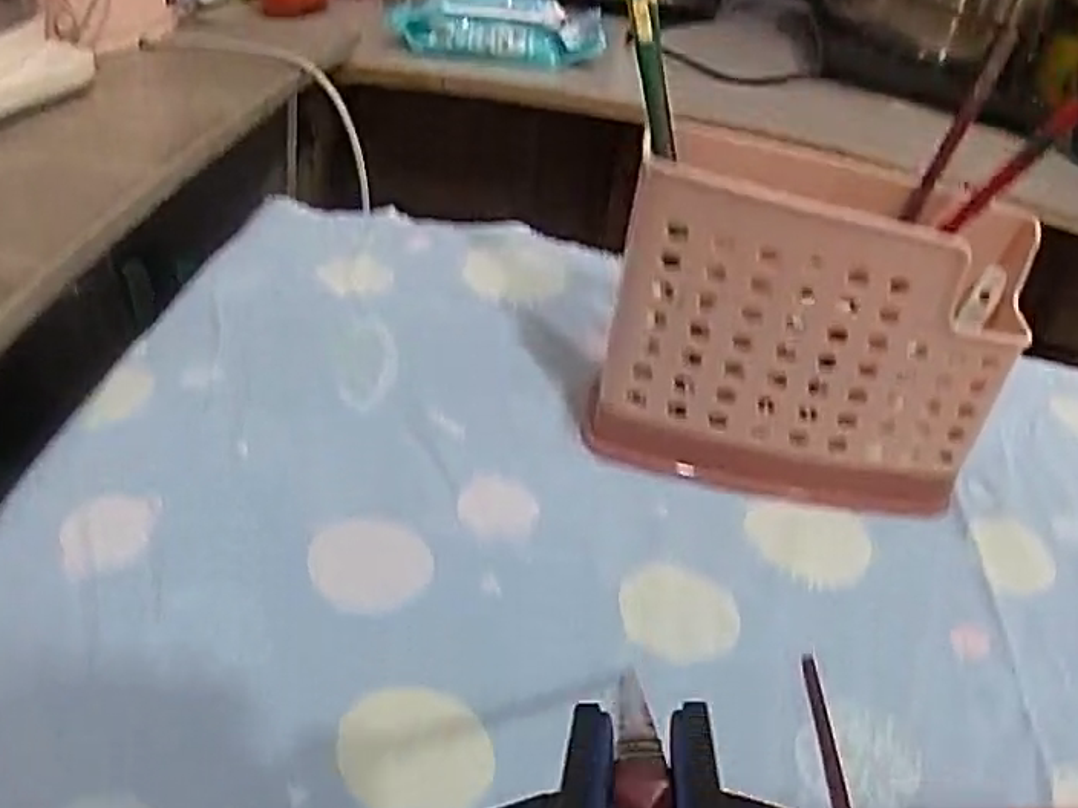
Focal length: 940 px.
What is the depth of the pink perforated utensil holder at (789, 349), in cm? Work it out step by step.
Real span ~ 16.0 cm
Edge pixels: (780, 494), (856, 160)
Span in the image = sqrt((856 - 780)**2 + (494 - 160)**2) = 343 px
Depth = focal length * real span / span in the image = 940 * 16.0 / 343 = 43.8 cm
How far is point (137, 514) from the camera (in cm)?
34.6
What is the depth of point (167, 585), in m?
0.325
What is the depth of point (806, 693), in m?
0.352
